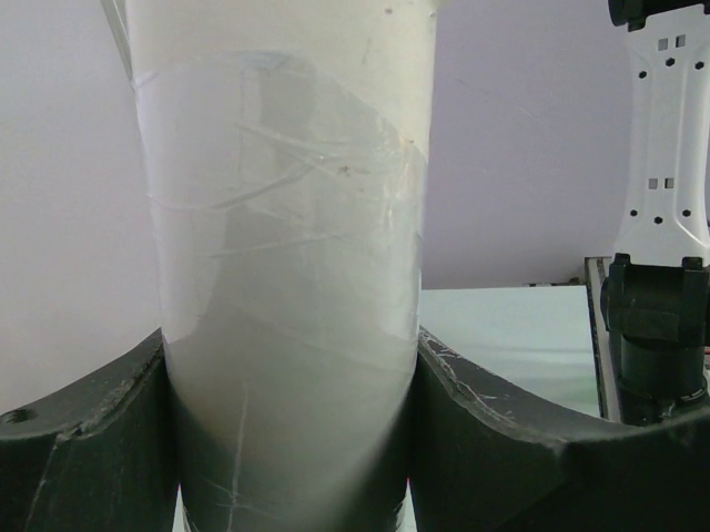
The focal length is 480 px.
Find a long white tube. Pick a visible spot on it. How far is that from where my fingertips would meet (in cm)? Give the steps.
Where the fingertips would meet: at (299, 324), depth ≈ 14.9 cm
Long white tube: at (282, 83), depth ≈ 7.3 cm
Ahead = object depth - fingertip depth = 7.3 - 14.9 = -7.6 cm
Right of the fingertips ≈ -0.1 cm
Down from the fingertips ≈ -4.6 cm
Distance = √(ahead² + right² + down²) = √((-7.6)² + (-0.1)² + (-4.6)²) = 8.9 cm
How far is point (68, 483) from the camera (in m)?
0.064
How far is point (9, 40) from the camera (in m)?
0.697
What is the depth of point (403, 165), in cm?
8.3
